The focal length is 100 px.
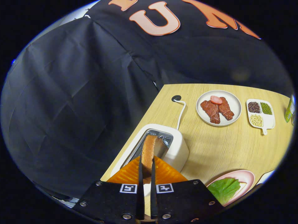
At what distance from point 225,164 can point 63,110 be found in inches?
36.49

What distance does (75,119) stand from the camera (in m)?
0.602

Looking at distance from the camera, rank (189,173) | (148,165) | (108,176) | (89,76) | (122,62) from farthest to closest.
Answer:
(122,62) > (89,76) > (108,176) > (189,173) > (148,165)

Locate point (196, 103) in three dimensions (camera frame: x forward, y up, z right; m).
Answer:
(0.460, 0.051, 0.230)

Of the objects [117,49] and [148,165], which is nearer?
[148,165]

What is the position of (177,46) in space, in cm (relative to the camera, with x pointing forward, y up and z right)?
(51.5, 49.2, 18.3)

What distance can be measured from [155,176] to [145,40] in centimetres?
85.5

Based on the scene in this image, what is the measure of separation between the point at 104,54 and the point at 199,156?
3.182 feet

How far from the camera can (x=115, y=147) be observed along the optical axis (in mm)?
868

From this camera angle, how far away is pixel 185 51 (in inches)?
20.30

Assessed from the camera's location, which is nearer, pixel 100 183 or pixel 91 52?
pixel 100 183

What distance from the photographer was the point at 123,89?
851 mm

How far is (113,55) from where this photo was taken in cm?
69.3

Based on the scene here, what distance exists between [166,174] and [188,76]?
0.802m

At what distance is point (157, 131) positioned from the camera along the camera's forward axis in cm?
25.0

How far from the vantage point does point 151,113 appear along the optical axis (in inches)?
22.80

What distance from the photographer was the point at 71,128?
1.901ft
